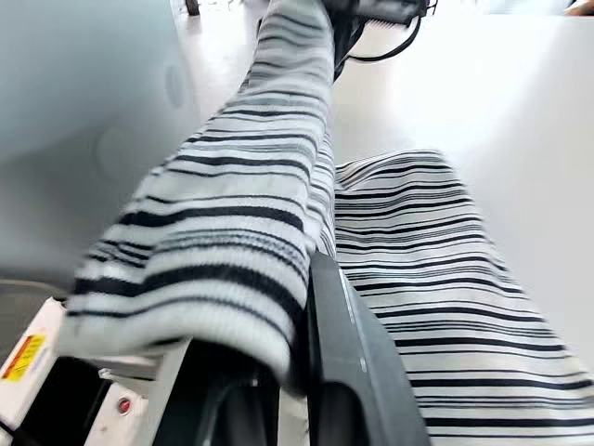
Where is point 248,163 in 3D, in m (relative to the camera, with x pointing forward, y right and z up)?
(0.091, -0.015, 0.025)

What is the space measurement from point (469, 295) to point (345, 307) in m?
0.136

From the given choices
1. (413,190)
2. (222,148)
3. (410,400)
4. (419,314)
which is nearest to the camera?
(410,400)

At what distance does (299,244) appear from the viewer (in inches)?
2.61

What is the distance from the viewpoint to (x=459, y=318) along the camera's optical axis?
0.152 meters

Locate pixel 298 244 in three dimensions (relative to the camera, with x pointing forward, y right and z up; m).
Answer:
(0.066, 0.001, -0.001)

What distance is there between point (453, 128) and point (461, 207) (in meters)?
0.151

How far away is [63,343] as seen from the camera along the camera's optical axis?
2.67 inches

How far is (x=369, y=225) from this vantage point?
0.208 m

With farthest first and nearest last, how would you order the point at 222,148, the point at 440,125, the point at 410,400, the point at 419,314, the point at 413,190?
the point at 440,125 > the point at 413,190 > the point at 419,314 > the point at 222,148 > the point at 410,400

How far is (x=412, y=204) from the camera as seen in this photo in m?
0.211

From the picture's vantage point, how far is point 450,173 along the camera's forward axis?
0.230 metres

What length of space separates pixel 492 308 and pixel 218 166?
0.544 feet

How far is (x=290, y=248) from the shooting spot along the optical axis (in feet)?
0.211

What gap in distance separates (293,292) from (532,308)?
17.3 centimetres

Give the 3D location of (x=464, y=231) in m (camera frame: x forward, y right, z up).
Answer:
(0.192, 0.115, 0.005)

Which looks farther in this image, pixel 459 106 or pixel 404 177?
pixel 459 106

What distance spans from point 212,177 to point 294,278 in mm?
43

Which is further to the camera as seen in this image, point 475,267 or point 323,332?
point 475,267

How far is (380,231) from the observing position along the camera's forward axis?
202 millimetres

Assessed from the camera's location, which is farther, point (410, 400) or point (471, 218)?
point (471, 218)

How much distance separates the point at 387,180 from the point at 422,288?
101 millimetres

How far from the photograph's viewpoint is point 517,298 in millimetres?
168
